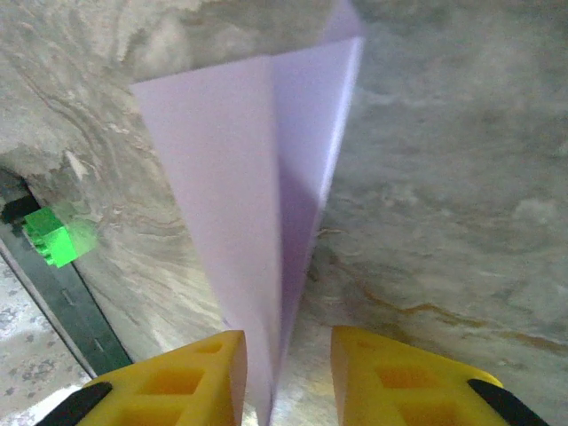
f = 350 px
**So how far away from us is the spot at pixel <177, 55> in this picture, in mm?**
Somewhere near 91 mm.

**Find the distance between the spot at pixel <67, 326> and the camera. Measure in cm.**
Roughly 38.3 cm.

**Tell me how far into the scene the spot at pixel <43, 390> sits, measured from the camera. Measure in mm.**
615 mm from the camera.

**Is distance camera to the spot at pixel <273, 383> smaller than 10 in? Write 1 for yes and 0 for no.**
1

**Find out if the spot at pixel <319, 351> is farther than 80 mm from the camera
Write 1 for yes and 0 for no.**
1

